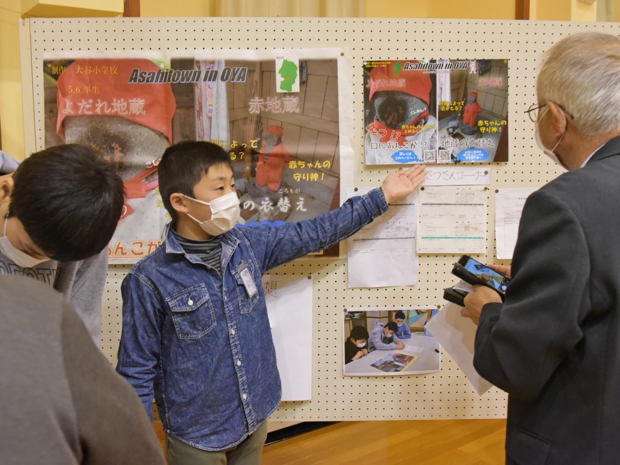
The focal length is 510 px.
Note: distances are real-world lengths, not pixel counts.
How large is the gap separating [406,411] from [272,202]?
0.93 metres

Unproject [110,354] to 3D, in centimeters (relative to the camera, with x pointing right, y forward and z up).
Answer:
(-74, 192, -45)

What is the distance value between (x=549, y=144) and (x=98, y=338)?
1485 millimetres

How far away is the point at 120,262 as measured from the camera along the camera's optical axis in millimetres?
1877

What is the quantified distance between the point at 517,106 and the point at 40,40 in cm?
172

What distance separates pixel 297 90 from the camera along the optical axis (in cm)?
182

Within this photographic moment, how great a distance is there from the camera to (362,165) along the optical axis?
1.84m

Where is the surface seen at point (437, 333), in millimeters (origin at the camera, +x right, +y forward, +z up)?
(392, 1563, -311)

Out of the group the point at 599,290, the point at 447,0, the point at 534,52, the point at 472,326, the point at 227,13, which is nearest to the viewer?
the point at 599,290

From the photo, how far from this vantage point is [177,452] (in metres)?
1.57

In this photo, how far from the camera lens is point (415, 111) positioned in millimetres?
1805

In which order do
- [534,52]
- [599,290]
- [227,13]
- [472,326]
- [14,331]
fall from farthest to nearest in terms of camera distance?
[227,13]
[534,52]
[472,326]
[599,290]
[14,331]

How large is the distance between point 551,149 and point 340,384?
3.78ft

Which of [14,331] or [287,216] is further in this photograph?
[287,216]

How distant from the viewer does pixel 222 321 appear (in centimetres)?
155

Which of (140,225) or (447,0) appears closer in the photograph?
(140,225)

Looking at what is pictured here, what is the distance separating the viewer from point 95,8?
76.9 inches

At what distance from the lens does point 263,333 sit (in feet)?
5.43

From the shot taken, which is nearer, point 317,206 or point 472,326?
point 472,326

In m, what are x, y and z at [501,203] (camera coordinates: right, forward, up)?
(0.70, 1.84, 0.11)

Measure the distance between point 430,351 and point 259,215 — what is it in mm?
812

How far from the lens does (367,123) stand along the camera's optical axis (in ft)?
5.95

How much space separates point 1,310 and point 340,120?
1.43 metres
